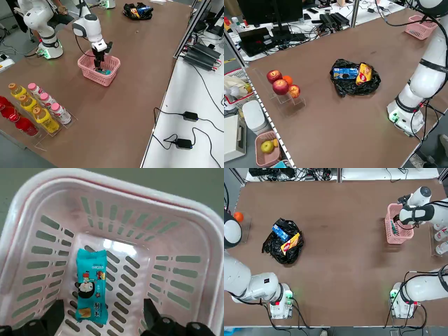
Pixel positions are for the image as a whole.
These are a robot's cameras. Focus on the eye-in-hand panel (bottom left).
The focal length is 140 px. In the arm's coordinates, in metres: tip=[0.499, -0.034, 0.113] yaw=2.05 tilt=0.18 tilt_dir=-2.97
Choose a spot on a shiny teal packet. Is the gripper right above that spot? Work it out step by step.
Shiny teal packet: pixel (92, 283)
Going straight down, the gripper lands at: (105, 287)
Gap right in the image: about -0.022 m
Gap up in the image: about 0.007 m
Image right, in the arm's axes = (cos(yaw), sin(yaw)) = (cos(2.05), sin(2.05)) = (-0.461, 0.887)
Image up, in the arm's axes = (-sin(yaw), cos(yaw)) = (-0.887, -0.461)
Move = gap right * image right + gap up * image up = -0.022 * (-0.461, 0.887) + 0.007 * (-0.887, -0.461) = (0.004, -0.023) m
Goal = tip + move = (0.499, -0.034) + (0.004, -0.023) = (0.503, -0.057) m
Length of the move = sqrt(0.004^2 + (-0.023)^2) = 0.023 m
Lined up (within 0.02 m)? 0.023 >= 0.02, so no
